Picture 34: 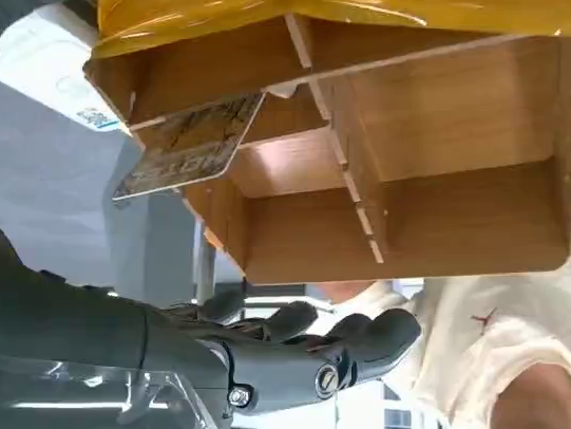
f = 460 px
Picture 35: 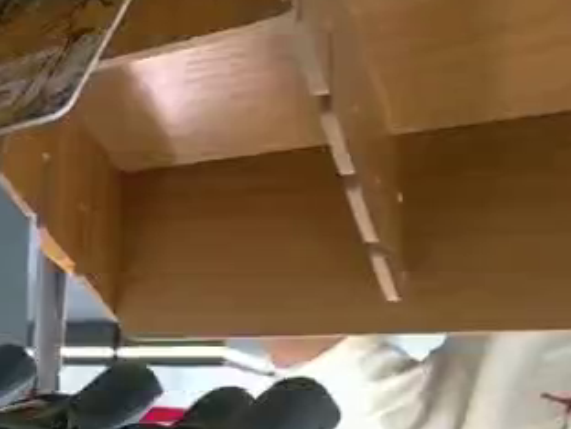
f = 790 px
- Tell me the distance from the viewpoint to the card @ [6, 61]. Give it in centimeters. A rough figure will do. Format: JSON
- {"estimate_cm": 14}
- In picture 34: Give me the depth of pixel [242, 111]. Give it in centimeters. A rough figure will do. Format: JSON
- {"estimate_cm": 18}
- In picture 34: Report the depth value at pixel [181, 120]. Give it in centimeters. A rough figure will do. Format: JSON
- {"estimate_cm": 20}
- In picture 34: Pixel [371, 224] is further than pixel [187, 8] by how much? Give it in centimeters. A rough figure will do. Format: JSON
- {"estimate_cm": 7}
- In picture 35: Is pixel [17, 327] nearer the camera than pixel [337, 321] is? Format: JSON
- {"estimate": false}
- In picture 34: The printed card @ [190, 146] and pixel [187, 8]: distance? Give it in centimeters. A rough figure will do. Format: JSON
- {"estimate_cm": 5}
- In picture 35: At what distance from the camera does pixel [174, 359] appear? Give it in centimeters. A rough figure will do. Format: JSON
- {"estimate_cm": 569}
